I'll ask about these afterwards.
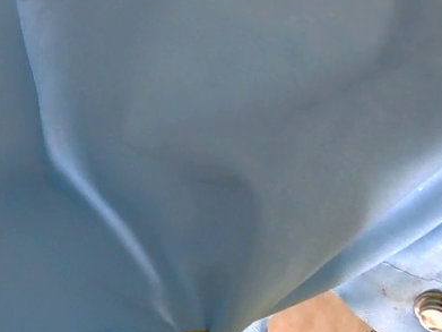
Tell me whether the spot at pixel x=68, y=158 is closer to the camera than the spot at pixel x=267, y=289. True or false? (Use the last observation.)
false
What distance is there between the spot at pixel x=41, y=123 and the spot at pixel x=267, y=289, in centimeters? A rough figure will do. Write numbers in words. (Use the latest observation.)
fourteen centimetres
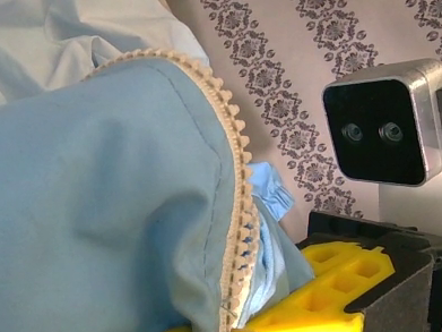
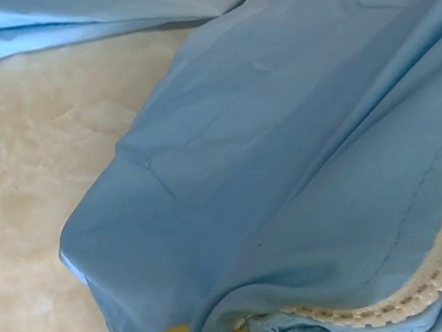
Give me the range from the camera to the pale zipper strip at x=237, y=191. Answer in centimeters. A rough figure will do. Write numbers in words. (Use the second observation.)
nine centimetres
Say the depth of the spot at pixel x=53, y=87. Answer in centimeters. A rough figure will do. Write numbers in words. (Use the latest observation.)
thirty-nine centimetres
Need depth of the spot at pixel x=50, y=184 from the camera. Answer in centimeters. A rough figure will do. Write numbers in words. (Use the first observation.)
nineteen centimetres
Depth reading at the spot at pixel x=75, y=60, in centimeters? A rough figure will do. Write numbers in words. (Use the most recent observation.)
forty centimetres
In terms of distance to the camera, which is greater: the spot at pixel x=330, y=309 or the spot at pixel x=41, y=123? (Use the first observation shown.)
the spot at pixel x=330, y=309
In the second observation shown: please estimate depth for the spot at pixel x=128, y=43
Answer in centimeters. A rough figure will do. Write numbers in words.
forty-two centimetres
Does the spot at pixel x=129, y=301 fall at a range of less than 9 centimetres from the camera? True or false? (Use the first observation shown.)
false
